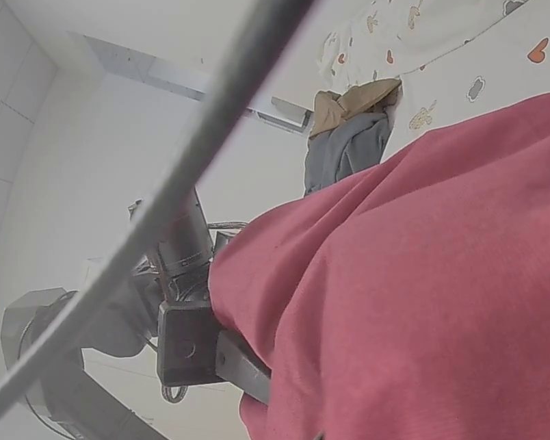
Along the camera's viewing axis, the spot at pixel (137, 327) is 0.32 m out.
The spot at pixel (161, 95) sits 3.64 m from the camera.
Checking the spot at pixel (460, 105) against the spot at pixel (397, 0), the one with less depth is the spot at pixel (460, 105).
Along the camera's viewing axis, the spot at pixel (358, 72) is 1.22 m out.
